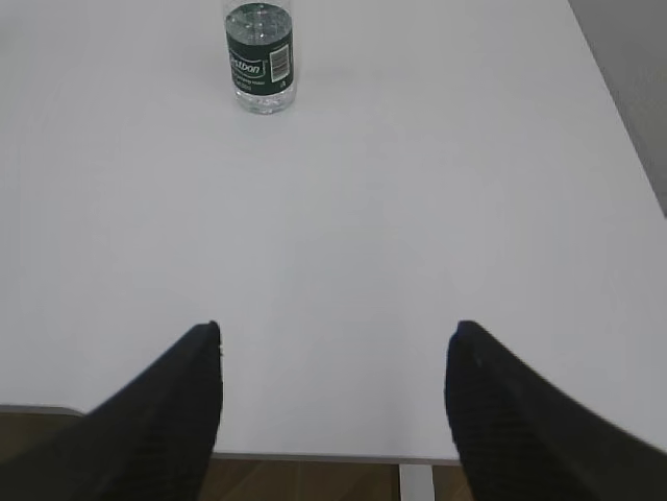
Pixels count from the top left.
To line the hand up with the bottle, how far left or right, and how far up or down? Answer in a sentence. The planar move that aligns the end effector with the bottle is 5.3cm to the left and 5.0cm up.
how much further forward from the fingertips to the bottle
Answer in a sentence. The along-axis distance from the fingertips to the bottle works out to 35.4cm.
